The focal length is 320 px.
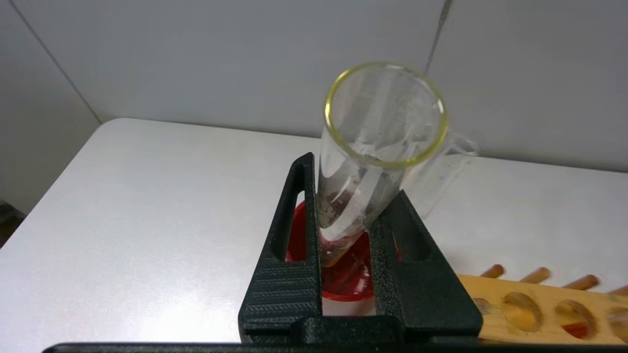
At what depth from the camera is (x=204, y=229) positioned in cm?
32.0

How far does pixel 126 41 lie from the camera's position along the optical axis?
33.4cm

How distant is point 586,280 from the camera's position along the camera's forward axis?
0.691 feet

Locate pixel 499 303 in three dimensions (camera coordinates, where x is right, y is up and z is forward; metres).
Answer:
(0.113, -0.078, 0.189)

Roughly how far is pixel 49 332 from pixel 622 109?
0.556 metres

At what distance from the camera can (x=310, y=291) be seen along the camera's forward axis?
7.4cm

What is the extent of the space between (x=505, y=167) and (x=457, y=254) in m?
0.133

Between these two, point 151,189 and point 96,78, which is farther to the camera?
point 96,78

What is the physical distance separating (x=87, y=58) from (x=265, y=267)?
15.92 inches

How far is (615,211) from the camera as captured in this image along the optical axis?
1.062 feet

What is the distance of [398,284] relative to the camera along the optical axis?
7.4 cm

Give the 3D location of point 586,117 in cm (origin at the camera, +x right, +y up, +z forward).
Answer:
(27.5, 5.7, 31.3)

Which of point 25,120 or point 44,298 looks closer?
point 44,298

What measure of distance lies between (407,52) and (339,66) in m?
0.066

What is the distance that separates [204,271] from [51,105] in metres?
0.352

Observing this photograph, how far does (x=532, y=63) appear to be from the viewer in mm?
280

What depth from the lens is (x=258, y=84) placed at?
1.150 ft

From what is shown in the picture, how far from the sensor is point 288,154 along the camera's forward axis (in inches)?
14.91

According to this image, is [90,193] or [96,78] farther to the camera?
[96,78]

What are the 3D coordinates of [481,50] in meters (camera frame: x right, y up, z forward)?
(0.152, 0.110, 0.280)

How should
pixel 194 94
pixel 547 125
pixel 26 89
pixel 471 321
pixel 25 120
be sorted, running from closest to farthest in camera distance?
pixel 471 321 → pixel 547 125 → pixel 194 94 → pixel 26 89 → pixel 25 120

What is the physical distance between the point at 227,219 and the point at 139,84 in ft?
0.666

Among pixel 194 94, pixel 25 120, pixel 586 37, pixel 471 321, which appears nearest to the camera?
pixel 471 321
